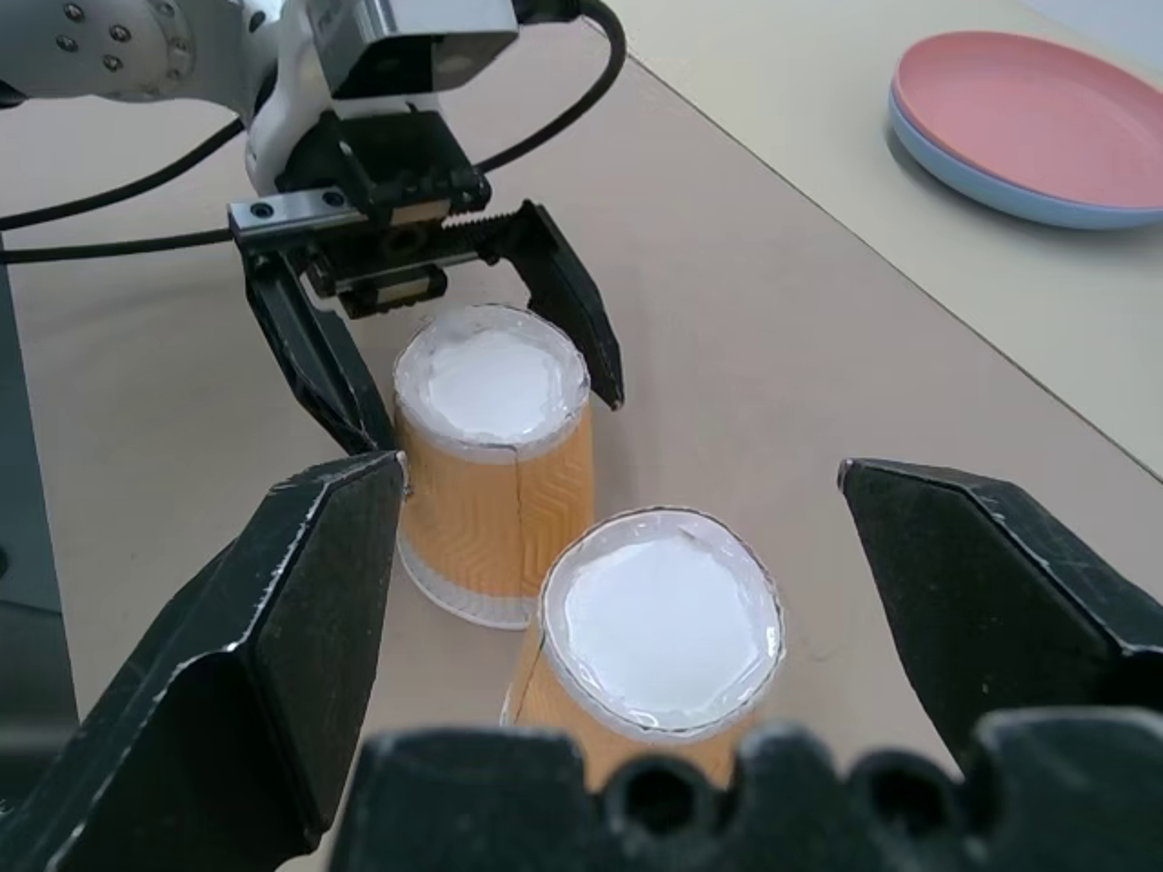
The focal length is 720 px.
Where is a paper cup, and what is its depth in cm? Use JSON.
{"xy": [491, 380], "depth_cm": 19.1}
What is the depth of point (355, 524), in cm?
7.9
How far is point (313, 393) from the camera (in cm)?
19.4
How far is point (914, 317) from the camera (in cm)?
35.3
